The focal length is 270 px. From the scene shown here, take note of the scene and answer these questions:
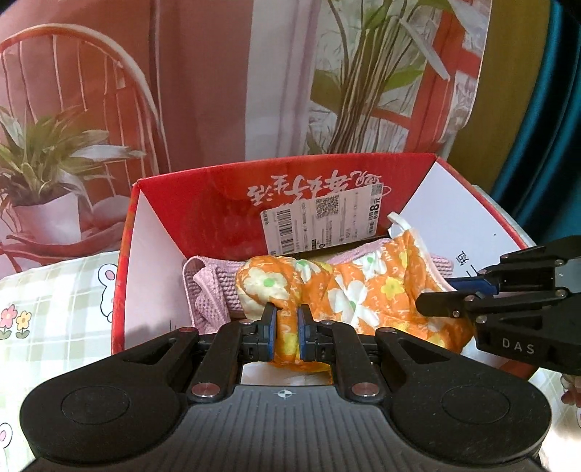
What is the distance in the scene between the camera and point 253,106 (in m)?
0.32

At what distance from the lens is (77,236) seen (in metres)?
0.33

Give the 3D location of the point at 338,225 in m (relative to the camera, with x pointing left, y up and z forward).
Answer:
(-0.057, 0.021, 0.283)

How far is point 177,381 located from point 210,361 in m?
0.01

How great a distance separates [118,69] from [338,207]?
0.29 metres

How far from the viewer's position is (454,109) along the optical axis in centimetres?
35.7

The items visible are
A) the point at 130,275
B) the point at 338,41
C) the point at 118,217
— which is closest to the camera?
the point at 130,275

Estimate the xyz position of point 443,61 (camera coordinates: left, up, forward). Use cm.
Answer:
(-25.6, 29.6, 30.5)

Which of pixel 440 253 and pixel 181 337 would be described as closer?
pixel 181 337

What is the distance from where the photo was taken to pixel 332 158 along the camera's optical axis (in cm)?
22.5

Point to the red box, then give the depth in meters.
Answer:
[218,188], 0.214 meters

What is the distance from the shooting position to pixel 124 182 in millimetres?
319

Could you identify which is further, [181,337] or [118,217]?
[118,217]

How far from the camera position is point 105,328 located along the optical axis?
22.8 centimetres

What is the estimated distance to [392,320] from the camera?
0.19 m

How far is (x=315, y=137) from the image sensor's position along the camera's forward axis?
39.4 cm

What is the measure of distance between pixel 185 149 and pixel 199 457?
0.36 meters

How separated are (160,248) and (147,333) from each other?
0.08m
